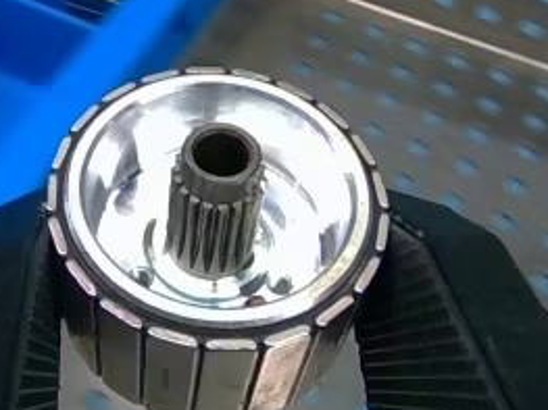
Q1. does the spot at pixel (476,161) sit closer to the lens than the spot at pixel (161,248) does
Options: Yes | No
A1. No

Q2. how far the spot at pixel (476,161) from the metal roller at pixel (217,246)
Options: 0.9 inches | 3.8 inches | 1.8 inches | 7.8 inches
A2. 7.8 inches

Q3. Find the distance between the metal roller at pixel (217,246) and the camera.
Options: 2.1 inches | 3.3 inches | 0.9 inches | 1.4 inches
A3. 3.3 inches

